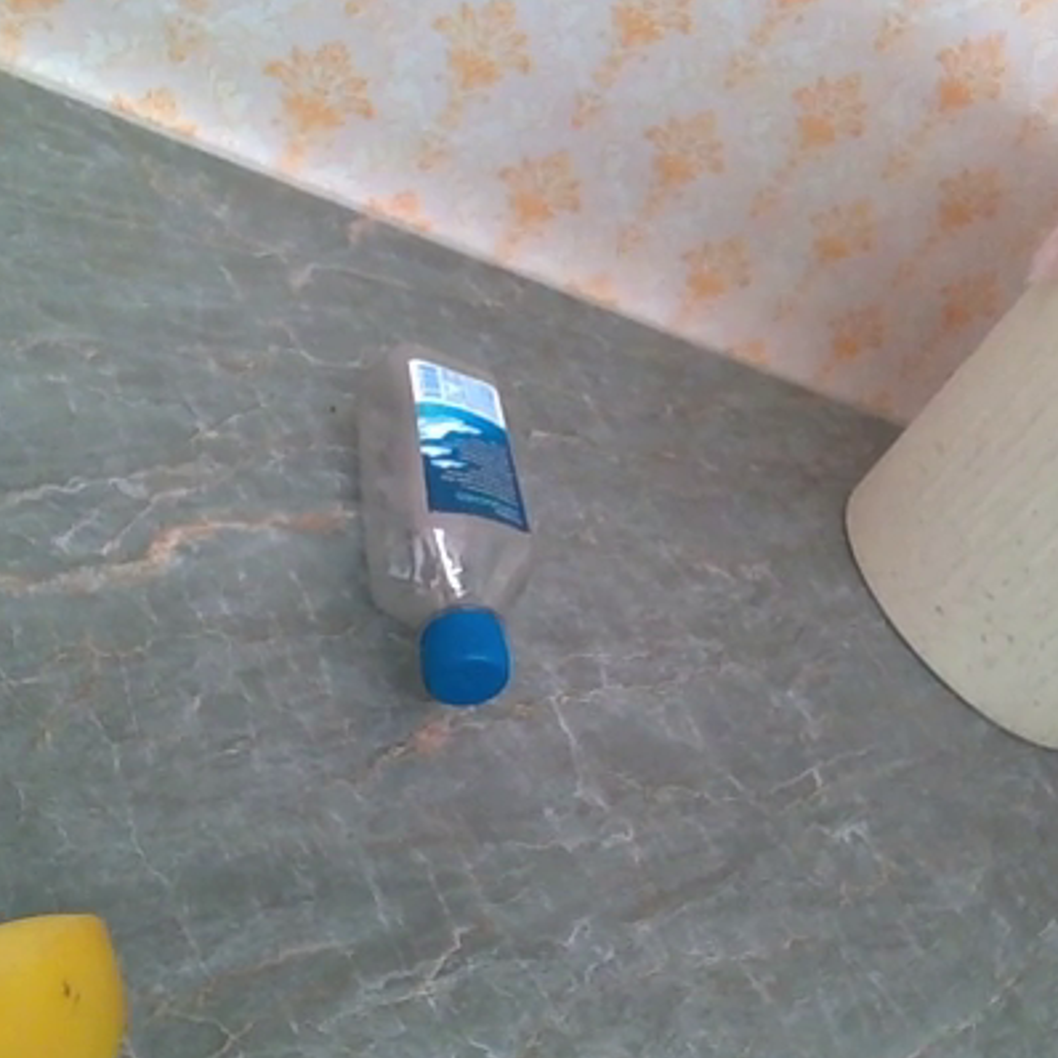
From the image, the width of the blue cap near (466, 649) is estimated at 3.0 cm.
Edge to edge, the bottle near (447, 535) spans 6.0 cm.
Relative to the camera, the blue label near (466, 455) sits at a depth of 39.4 cm.
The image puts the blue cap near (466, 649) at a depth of 35.1 cm.
